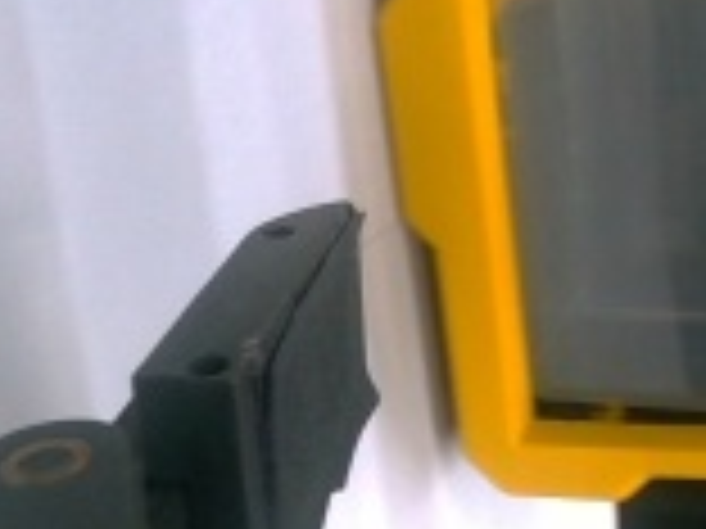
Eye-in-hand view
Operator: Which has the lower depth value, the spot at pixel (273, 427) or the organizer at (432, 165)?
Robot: spot at pixel (273, 427)
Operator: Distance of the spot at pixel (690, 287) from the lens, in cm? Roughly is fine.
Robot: 23
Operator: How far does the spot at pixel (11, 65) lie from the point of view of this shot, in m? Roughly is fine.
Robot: 0.14
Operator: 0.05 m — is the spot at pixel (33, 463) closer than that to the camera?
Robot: no
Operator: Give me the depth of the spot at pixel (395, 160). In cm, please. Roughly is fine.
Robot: 25
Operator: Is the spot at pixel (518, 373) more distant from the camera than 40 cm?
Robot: no
